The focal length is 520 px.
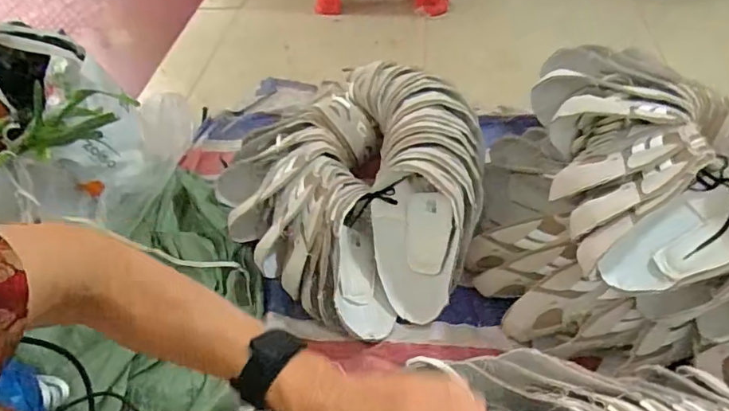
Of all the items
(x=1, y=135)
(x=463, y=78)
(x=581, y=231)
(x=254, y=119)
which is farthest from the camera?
(x=463, y=78)

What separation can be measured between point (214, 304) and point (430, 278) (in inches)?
20.12

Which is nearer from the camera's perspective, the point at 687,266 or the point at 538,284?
the point at 687,266

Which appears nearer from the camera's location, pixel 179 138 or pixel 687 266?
pixel 687 266

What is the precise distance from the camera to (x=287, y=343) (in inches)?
13.88

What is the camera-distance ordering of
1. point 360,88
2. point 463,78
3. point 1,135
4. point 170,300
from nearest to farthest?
point 170,300 < point 1,135 < point 360,88 < point 463,78

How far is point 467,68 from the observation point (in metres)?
1.32

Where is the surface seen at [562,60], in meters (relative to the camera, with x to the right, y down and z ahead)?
(0.311, -0.229, 0.821)

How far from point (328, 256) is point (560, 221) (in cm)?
34.5

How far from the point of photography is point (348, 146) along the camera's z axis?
985mm

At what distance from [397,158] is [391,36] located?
2.231ft

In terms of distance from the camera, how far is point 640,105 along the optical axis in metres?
0.71

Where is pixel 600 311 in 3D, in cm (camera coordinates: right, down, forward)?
(32.1, 14.5, 71.3)

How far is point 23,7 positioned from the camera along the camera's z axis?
1.75 metres

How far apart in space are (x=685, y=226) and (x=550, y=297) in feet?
0.64

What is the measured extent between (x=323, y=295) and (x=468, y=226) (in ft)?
0.81

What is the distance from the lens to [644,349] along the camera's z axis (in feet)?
2.23

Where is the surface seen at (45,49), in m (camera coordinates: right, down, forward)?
(-0.557, -0.272, 0.892)

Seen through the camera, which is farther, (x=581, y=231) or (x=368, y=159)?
(x=368, y=159)

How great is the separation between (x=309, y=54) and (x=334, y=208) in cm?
66.8

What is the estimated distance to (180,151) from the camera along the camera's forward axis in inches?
40.00

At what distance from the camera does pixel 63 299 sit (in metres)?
0.34

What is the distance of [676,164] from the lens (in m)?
0.66
